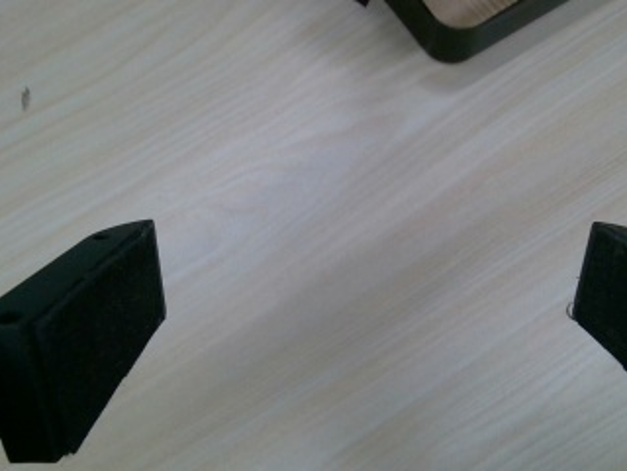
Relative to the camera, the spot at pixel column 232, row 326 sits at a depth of 9.0in.
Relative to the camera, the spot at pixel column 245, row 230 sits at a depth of 9.4in.
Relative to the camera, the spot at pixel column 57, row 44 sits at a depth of 11.2in.
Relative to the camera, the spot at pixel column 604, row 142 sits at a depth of 9.0in.
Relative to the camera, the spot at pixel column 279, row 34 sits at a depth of 10.5in.
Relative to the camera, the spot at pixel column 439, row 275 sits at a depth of 8.7in.
